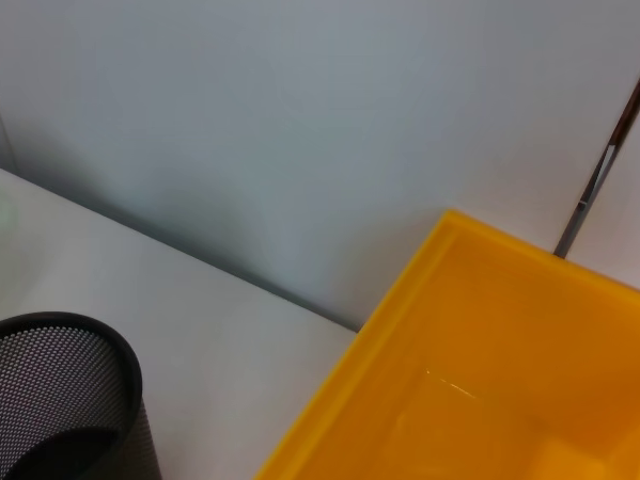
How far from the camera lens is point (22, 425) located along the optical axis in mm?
305

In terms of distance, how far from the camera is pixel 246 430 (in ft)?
1.160

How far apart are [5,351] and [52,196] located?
0.713ft

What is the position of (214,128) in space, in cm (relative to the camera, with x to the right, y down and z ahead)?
(-6.3, -6.6, 38.7)

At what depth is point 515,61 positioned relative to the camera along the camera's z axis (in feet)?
0.898

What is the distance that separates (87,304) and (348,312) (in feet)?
0.533

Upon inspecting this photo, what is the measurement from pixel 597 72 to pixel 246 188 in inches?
8.52

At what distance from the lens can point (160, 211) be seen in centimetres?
46.1

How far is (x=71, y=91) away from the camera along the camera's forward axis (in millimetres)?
428

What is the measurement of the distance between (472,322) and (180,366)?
0.169m

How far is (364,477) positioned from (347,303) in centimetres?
11.3

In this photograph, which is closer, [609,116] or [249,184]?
[609,116]

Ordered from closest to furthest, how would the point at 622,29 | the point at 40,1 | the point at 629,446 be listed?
the point at 622,29
the point at 629,446
the point at 40,1

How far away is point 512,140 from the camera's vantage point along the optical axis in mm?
296

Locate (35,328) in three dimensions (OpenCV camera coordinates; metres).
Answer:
(-0.117, 0.036, 0.273)

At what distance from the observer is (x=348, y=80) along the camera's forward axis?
0.318m

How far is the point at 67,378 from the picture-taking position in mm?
296

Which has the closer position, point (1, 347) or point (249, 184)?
point (1, 347)

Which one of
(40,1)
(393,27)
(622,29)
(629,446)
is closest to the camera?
(622,29)

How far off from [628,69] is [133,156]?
12.15 inches

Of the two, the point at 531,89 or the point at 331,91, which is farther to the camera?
the point at 331,91

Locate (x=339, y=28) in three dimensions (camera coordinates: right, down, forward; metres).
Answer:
(0.009, -0.099, 0.304)

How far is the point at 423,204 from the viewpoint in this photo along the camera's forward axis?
34.2cm
